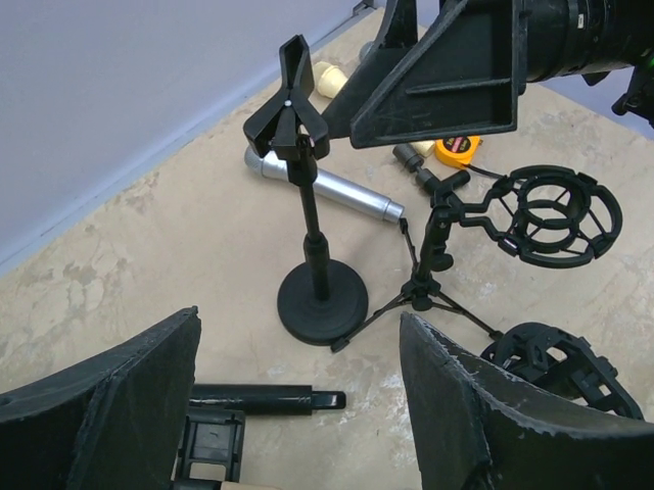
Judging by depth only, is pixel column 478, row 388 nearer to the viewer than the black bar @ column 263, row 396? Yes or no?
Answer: yes
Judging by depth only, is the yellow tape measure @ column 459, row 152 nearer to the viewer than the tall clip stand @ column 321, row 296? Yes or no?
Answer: no
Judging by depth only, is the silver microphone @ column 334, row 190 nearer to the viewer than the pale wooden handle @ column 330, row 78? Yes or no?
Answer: yes
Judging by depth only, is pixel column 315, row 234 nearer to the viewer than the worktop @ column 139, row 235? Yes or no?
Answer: yes
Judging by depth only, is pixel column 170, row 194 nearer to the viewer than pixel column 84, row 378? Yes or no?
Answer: no
